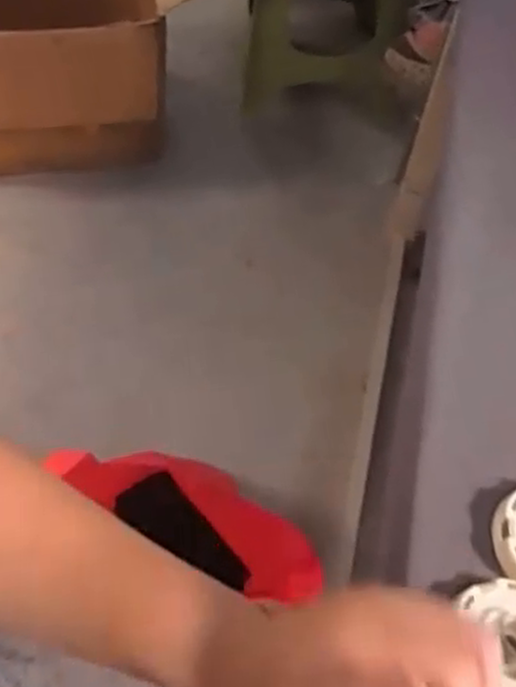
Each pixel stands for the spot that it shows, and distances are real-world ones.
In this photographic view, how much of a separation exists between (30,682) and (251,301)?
3.258 ft

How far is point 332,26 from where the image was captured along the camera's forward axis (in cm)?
184.5

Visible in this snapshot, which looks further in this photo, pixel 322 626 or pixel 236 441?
pixel 236 441

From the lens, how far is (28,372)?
1.238m

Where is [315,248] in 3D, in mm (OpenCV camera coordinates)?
(116, -202, 1546)

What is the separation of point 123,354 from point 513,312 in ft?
2.674

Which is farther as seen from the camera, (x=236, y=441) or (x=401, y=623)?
(x=236, y=441)

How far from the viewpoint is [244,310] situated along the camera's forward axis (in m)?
1.443

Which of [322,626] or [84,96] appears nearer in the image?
[322,626]

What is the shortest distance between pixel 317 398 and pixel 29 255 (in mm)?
582

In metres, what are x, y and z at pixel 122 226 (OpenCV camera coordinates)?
(-0.273, -0.240, 1.501)

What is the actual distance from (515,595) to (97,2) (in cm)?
133.7

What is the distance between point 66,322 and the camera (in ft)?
4.328

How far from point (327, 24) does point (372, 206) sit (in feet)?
2.027

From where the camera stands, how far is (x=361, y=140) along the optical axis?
71.78 inches

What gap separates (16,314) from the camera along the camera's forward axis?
1296 mm

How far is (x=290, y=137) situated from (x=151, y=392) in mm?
838

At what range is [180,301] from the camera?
142.0 cm

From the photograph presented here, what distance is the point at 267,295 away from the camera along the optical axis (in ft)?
4.825

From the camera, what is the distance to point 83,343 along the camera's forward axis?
1.298 meters

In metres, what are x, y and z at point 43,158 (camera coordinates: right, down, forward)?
(-0.448, -0.387, 1.520)
